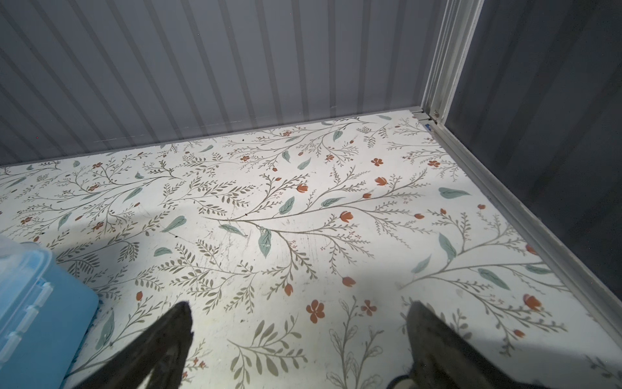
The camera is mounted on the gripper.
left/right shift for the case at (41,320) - 7.7 inches to the left.
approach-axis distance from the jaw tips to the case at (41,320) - 1.8 inches.
